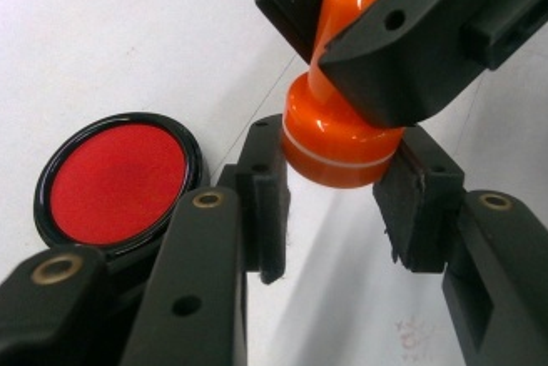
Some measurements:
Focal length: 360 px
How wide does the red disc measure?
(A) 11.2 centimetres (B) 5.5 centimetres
B
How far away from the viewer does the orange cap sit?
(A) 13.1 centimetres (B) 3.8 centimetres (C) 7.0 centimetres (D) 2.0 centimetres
C
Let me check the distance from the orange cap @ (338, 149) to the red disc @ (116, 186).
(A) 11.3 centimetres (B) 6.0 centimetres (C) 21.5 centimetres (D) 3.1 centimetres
A
